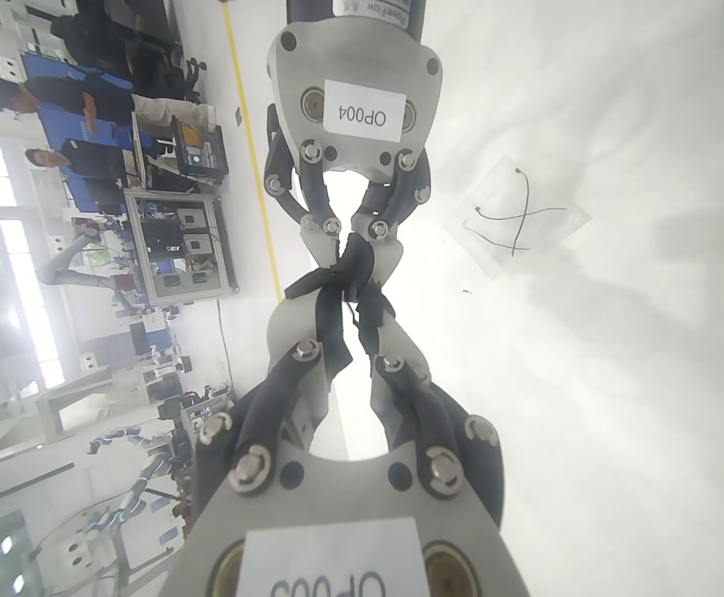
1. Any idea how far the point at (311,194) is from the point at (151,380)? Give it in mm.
5785 mm
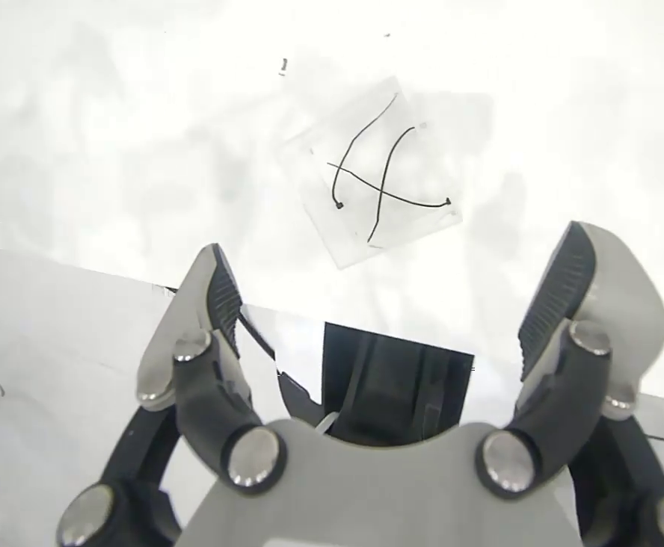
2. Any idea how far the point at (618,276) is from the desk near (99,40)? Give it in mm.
377 mm
